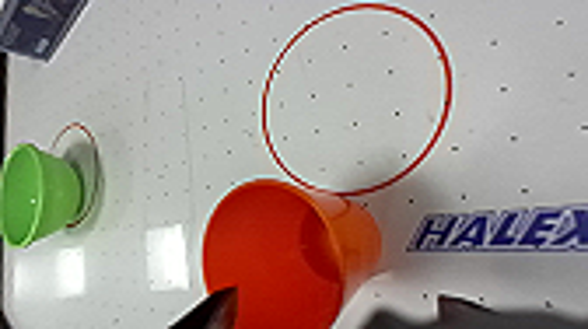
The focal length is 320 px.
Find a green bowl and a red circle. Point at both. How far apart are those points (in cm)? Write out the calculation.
Green bowl: pixel (43, 194), depth ≈ 30.5 cm
Red circle: pixel (376, 190), depth ≈ 18.8 cm
Gap in the image plane ≈ 29.0 cm
Depth gap = 30.5 − 18.8 = 11.7 cm
Straight-line distance = √(gap in the image plane² + depth gap²) = √(29.0² + 11.7²) = 31.3 cm
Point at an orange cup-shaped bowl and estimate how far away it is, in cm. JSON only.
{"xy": [292, 239], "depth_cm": 19.1}
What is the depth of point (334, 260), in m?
0.194
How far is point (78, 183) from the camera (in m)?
0.355
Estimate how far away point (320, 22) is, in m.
0.218
